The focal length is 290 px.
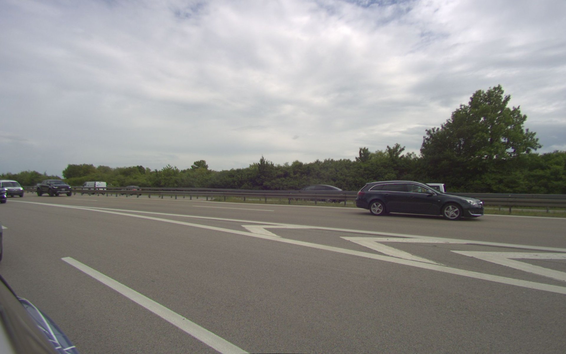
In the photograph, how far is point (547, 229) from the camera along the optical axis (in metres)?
8.71

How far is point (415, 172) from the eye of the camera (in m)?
35.3

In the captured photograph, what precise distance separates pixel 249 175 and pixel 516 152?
34.1m

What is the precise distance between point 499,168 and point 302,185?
22.4m

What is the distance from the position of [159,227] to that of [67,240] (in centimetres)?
249

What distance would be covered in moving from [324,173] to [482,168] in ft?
60.2

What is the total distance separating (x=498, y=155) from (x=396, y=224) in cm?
2655

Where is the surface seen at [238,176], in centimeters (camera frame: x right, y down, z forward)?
(-658, 13, 4820)

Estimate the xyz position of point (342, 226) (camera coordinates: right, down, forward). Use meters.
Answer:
(2.01, 1.56, 9.34)

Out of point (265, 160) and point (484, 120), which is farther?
point (265, 160)

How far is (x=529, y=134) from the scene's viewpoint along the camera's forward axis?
3057cm

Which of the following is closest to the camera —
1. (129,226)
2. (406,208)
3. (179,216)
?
(129,226)

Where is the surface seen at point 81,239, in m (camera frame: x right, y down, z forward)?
(-5.19, 1.61, 7.73)

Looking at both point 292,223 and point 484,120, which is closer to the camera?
point 292,223

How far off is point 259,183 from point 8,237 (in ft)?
122

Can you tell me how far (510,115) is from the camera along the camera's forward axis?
3130 centimetres

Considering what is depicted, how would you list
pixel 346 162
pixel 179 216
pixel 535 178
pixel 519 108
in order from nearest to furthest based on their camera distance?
pixel 179 216
pixel 535 178
pixel 519 108
pixel 346 162

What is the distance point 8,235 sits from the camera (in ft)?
27.0

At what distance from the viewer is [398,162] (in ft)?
120

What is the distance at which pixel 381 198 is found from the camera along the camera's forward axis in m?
12.3

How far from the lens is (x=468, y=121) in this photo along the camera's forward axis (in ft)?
107

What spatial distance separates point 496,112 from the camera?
1315 inches

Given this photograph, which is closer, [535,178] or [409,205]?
[409,205]
